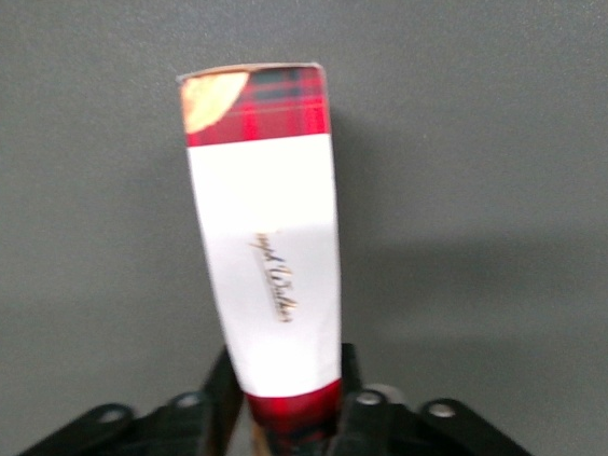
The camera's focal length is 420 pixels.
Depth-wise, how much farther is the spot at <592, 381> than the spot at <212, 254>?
9.0 cm
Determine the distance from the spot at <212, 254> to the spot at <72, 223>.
12.2 cm
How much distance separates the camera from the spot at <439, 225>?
19.6 cm
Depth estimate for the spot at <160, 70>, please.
18.8 cm
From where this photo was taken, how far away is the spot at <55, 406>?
22.3 cm
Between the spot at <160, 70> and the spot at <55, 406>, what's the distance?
18.1 cm
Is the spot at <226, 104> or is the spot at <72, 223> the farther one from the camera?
the spot at <72, 223>
